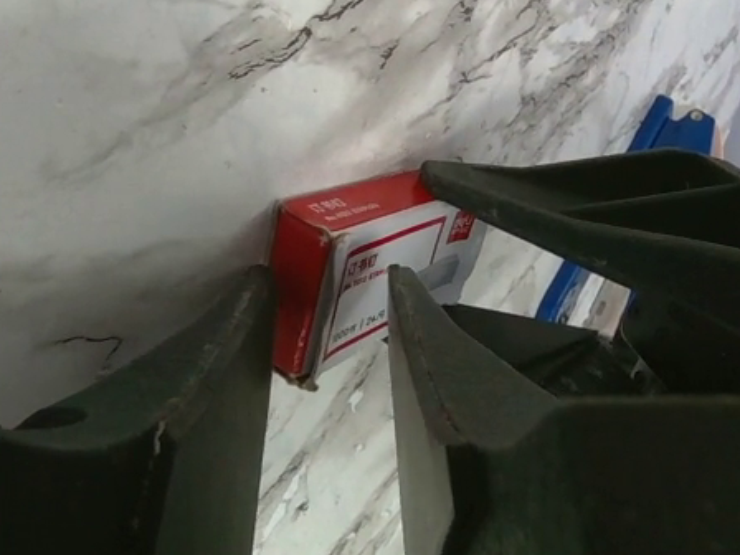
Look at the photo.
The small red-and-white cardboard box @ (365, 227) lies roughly 1.4 cm from the fingertips.
